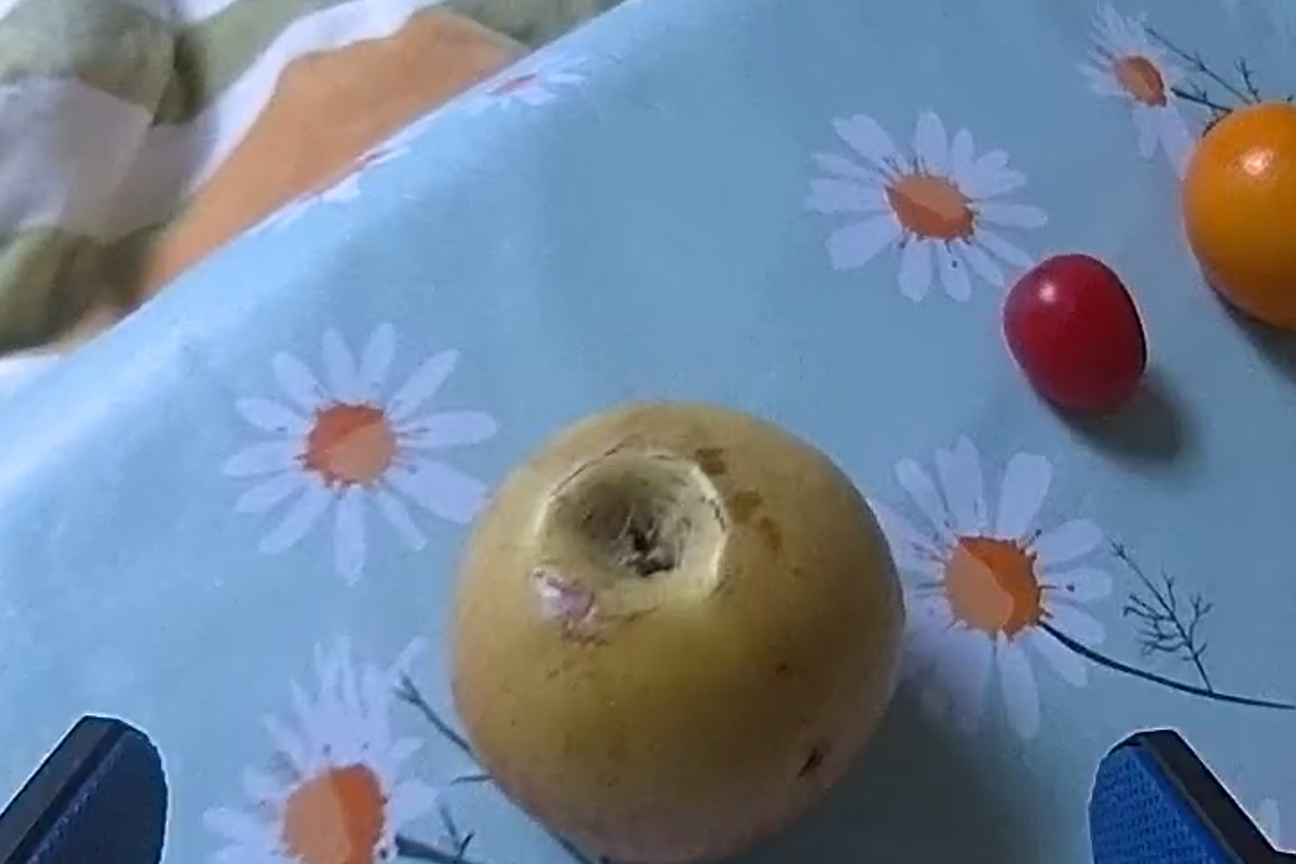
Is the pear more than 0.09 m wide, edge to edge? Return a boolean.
False

